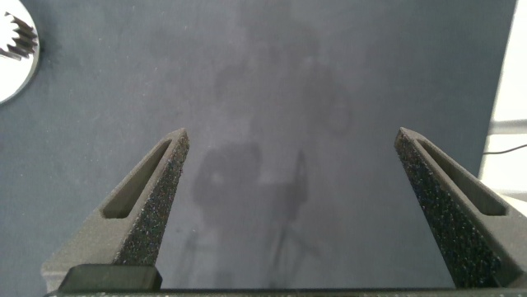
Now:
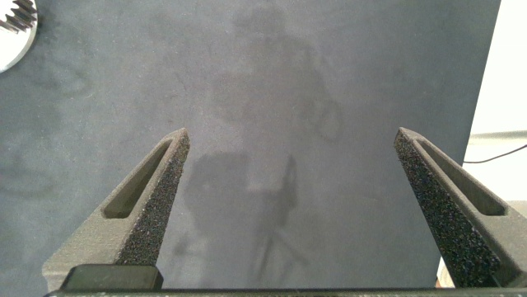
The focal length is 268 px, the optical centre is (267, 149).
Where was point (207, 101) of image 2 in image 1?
[213, 116]
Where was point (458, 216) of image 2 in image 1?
on the gripper
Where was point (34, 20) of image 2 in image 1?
[36, 45]
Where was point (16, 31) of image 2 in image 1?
[19, 58]
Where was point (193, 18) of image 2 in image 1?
[195, 31]
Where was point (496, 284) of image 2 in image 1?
on the gripper
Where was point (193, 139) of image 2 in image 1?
[201, 156]
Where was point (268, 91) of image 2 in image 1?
[275, 102]
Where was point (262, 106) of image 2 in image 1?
[269, 118]
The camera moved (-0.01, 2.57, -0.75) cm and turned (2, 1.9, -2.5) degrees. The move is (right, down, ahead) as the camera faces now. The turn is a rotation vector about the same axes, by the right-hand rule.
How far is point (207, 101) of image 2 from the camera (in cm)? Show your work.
In image 1: (213, 116)
Lens distortion: small
Without the rotation = (213, 116) rotated by (-2, -1.9, 2.5) degrees = (205, 123)
Parallax in y = 123 - 101 = 22 px
Pixels from centre = 123 - 149 = -26 px
Depth = (focal length × move down - pixels from centre × move ahead) / parallax = (268 × 2.57 - (-26) × (-0.75)) / 22 = (688.76 - 19.5) / 22 = 669.26 / 22 = 30.4 cm
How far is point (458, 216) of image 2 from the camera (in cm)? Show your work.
In image 1: it moves with the camera, so can't triangulate
Estimated depth ≈ 8.2 cm
